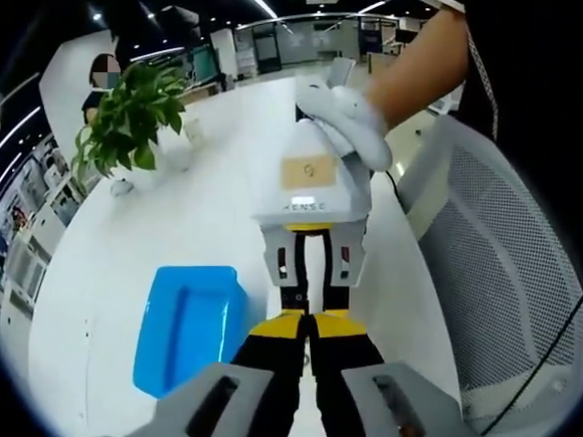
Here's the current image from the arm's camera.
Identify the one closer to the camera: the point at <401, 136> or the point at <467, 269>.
the point at <467, 269>
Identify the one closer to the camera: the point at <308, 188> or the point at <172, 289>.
the point at <308, 188>
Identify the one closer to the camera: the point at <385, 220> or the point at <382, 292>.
the point at <382, 292>
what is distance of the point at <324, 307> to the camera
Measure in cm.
17.3 centimeters
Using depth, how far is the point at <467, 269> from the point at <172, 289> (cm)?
41.2 centimeters
